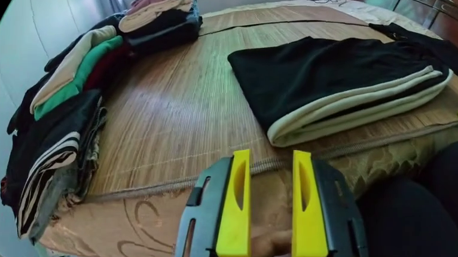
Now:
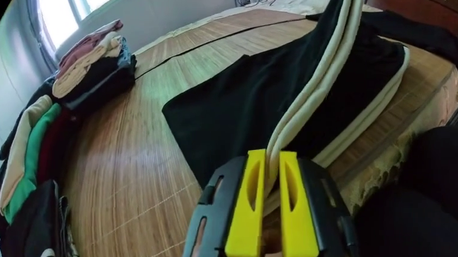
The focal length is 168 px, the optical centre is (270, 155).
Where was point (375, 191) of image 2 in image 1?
[382, 175]
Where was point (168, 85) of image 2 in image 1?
[229, 47]
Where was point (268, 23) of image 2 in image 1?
[332, 20]
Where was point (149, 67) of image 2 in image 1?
[214, 30]
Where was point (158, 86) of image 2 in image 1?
[218, 46]
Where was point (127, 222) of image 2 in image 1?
[158, 133]
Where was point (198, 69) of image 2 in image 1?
[258, 41]
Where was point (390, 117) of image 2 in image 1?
[415, 120]
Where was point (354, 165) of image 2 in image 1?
[369, 141]
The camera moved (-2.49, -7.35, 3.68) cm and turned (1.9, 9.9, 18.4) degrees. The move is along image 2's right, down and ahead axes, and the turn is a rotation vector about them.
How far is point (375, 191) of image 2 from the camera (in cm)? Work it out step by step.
Same point in image 1: (382, 175)
Lens distortion: too large to triangulate
Depth by eye: about 24.5 cm
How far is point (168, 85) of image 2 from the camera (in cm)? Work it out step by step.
Same point in image 1: (229, 47)
Lens distortion: too large to triangulate
Depth by eye: about 49.6 cm
